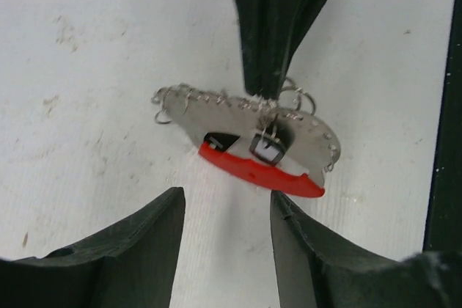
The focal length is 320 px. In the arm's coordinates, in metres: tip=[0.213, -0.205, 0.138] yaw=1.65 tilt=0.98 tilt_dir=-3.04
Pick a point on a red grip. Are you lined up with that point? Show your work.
Red grip: at (261, 174)
Spot straight below the gripper: (236, 192)
Offset right in the picture ≈ 0.020 m
Offset up in the picture ≈ 0.013 m
Picture right, in the arm's axes = (cos(yaw), sin(yaw)) = (cos(1.65), sin(1.65)) = (-0.079, 0.997)
Picture up, in the arm's axes = (-sin(yaw), cos(yaw)) = (-0.997, -0.079)
Move = offset right × picture right + offset up × picture up = 0.020 × (-0.079, 0.997) + 0.013 × (-0.997, -0.079) = (-0.015, 0.019) m
Goal = tip + move = (0.213, -0.205) + (-0.015, 0.019) = (0.198, -0.186) m
Distance to move = √((-0.015)² + 0.019²) = 0.024 m
Lined up (within 0.02 m)? 0.024 ≥ 0.02, so no
